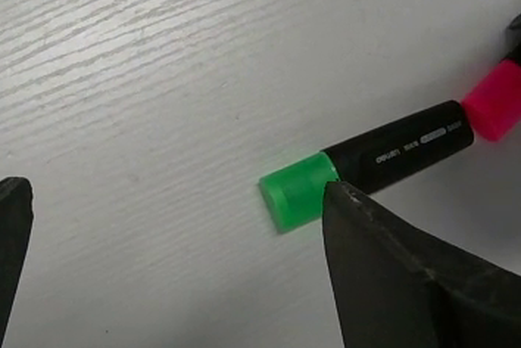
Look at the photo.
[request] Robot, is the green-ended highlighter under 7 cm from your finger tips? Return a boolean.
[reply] false
